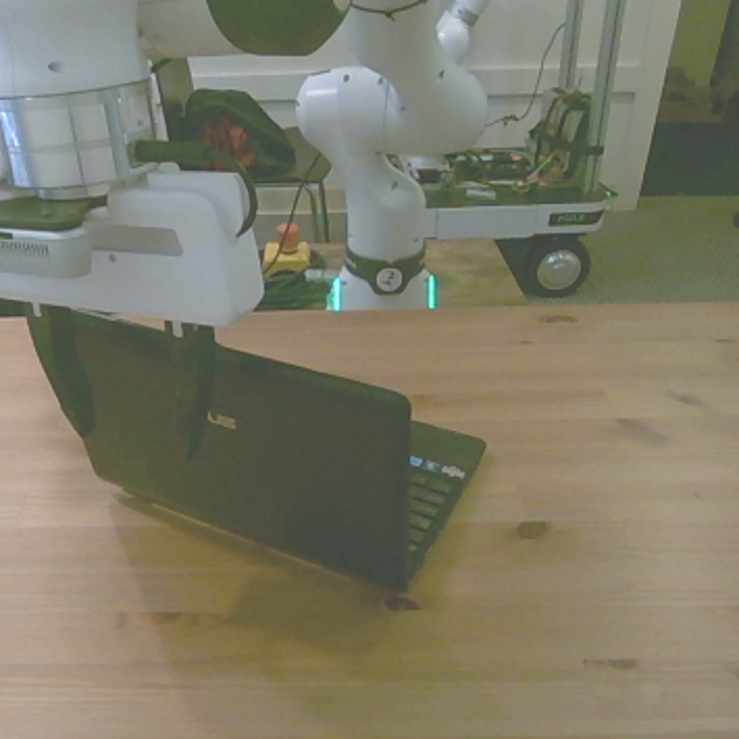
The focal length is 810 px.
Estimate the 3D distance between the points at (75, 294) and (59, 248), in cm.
2.8
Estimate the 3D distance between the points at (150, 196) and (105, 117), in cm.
4.4
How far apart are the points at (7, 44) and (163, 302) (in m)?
0.147
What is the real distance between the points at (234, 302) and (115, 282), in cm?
7.6
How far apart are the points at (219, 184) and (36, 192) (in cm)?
10.5
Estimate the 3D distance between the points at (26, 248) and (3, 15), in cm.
13.4
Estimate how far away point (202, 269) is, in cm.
41.7
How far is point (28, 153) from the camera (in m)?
0.407
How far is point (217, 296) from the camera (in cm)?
42.0
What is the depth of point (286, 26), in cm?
42.0
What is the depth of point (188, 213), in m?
0.406
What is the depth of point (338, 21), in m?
0.438
